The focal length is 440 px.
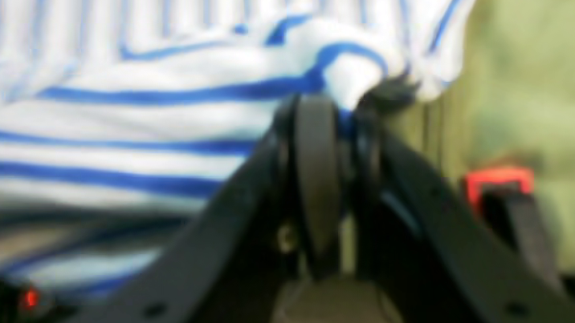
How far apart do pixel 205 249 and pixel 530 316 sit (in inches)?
1.88

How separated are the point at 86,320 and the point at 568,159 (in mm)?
200

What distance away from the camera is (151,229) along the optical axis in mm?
158

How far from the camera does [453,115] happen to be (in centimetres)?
19.1

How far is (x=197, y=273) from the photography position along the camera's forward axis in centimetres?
6.6

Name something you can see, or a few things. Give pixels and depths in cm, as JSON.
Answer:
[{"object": "red clamp", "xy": [499, 178], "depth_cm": 18.5}]

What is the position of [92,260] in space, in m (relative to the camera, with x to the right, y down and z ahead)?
(-0.066, 0.034, 0.162)

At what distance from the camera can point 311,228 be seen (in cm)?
9.7

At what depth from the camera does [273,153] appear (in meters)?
0.095

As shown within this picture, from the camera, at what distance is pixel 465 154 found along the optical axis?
190 mm

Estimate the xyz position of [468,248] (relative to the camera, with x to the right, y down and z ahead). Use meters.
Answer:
(0.028, 0.014, 0.066)

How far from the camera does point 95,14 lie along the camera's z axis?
177mm

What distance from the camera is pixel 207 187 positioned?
0.481 ft

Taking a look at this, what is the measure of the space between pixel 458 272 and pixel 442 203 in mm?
18
